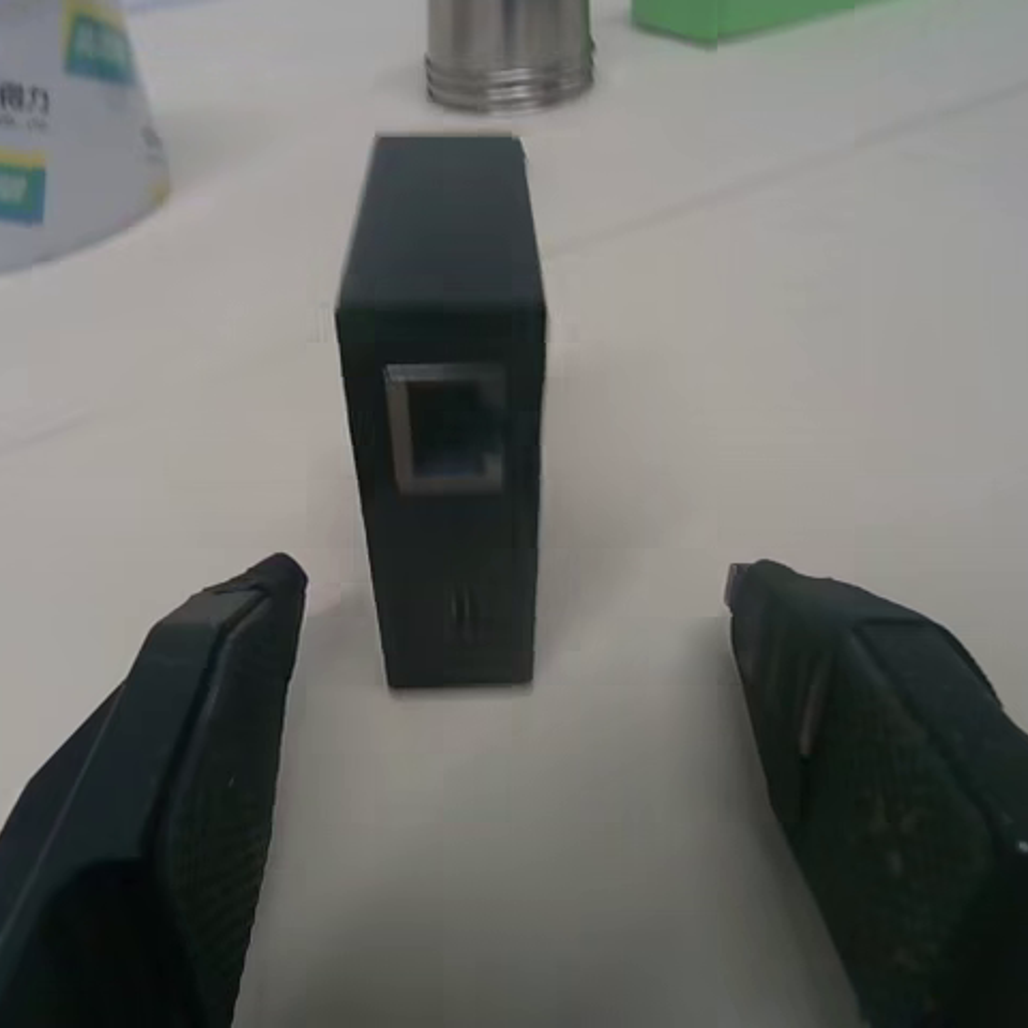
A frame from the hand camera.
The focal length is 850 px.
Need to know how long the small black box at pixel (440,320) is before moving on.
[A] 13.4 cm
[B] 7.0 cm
B
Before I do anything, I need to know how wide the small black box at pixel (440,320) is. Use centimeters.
1.8 cm
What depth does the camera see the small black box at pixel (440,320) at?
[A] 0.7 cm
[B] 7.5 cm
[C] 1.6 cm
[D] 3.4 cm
B
